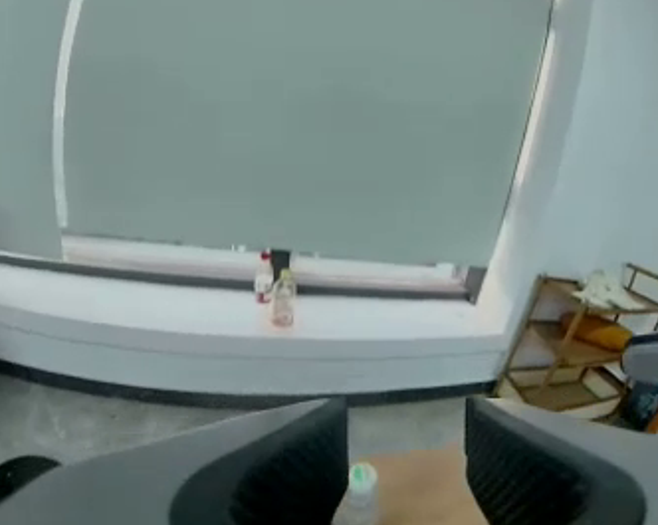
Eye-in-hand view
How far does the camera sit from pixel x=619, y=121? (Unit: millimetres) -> 895 millimetres
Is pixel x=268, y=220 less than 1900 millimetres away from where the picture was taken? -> yes
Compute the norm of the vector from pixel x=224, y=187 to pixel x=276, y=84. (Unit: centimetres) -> 42.9 centimetres
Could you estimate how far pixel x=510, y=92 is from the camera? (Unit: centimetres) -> 106.1 centimetres
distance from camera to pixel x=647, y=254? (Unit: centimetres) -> 121.2 centimetres
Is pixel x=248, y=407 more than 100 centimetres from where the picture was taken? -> yes
